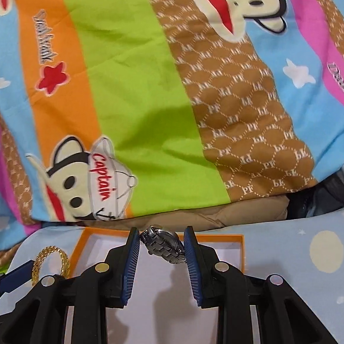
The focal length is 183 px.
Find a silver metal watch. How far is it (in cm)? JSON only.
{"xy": [165, 246], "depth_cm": 11.8}
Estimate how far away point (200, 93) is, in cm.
22.7
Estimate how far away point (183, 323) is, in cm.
14.5
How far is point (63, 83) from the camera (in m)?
0.254
